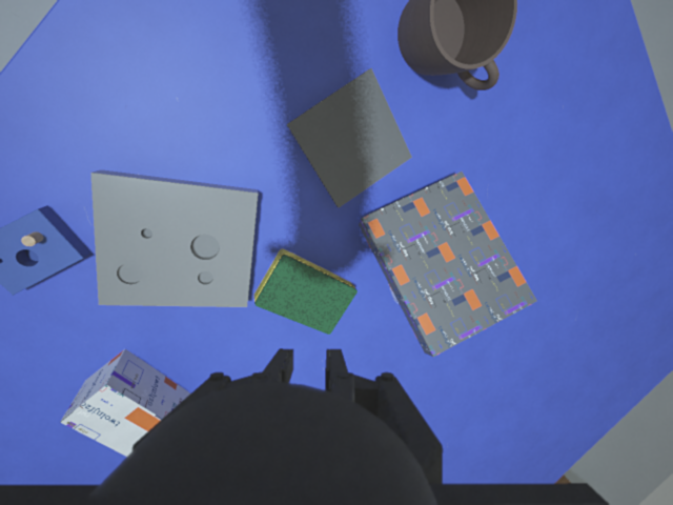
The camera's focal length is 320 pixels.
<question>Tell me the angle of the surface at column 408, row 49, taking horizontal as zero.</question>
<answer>84 deg</answer>
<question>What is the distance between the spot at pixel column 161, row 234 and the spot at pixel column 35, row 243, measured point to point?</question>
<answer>97 mm</answer>
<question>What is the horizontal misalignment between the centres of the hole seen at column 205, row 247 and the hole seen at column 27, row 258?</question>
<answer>150 mm</answer>
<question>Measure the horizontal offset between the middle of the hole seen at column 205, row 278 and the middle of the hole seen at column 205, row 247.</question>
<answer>33 mm</answer>
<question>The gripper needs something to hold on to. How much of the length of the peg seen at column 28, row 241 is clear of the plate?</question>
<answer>13 mm</answer>
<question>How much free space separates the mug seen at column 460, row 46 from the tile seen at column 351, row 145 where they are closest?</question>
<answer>37 mm</answer>
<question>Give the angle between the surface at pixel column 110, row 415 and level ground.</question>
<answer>0 deg</answer>
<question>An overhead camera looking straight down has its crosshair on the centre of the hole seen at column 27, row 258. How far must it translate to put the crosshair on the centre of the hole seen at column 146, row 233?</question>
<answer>102 mm</answer>
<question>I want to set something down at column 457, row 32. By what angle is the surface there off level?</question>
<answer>1 deg</answer>
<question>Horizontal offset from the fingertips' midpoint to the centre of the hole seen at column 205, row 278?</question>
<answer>81 mm</answer>
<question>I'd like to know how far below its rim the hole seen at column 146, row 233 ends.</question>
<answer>6 mm</answer>
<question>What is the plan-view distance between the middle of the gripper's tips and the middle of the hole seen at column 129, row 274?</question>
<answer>139 mm</answer>
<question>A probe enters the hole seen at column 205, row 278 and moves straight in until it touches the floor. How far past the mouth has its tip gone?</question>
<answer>5 mm</answer>
